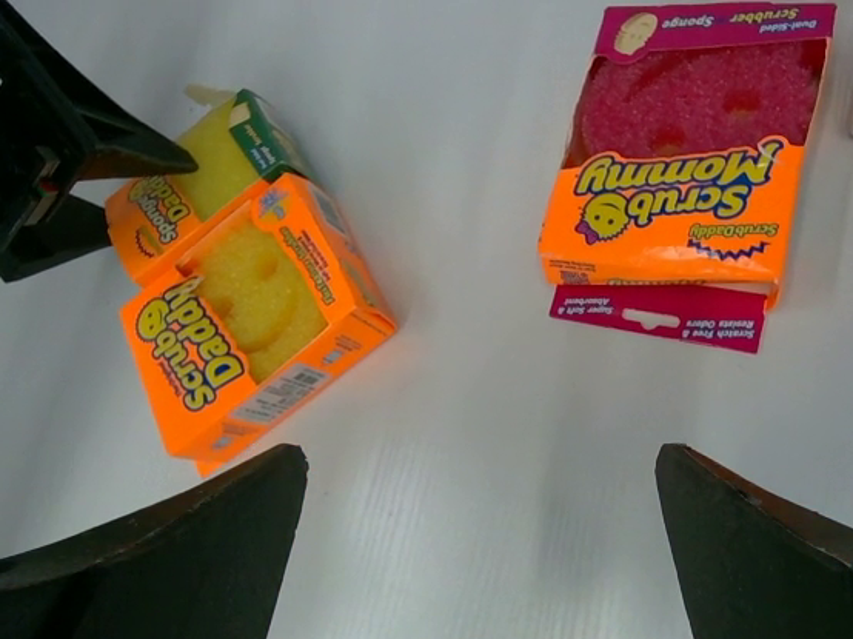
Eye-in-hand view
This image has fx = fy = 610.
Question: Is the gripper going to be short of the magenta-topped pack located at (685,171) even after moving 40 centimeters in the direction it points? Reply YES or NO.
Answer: NO.

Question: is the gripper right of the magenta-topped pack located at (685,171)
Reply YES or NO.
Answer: NO.

